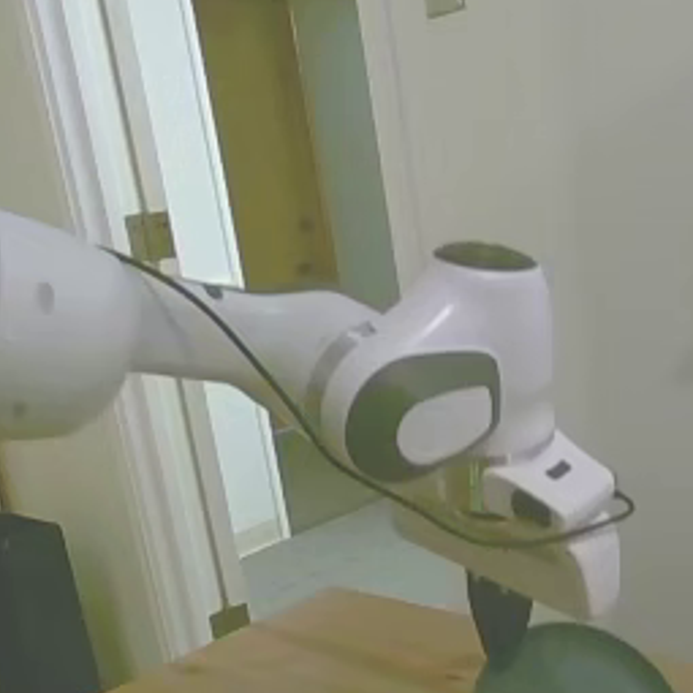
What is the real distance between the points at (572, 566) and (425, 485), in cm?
14.2
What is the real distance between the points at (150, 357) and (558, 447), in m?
0.280
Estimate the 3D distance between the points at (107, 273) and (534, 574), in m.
0.375
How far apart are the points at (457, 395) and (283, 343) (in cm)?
12.5
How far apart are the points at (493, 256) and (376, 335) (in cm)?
9.2
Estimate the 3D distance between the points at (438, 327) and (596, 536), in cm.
18.7
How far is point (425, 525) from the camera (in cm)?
82.9
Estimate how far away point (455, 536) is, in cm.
81.0
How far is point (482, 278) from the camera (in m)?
0.660
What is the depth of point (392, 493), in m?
0.840
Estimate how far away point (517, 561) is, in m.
0.774
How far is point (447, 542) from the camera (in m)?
0.820
